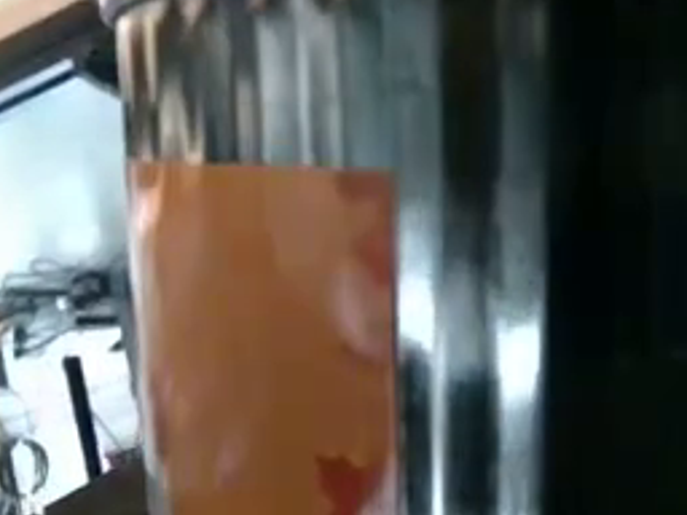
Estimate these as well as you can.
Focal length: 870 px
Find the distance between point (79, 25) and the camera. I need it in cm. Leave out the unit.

37

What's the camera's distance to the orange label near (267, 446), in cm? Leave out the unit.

6

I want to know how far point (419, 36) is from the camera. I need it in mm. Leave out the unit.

51

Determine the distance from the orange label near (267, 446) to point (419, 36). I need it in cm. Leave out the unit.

3

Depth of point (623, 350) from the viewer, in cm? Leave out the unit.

5

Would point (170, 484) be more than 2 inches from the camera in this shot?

yes

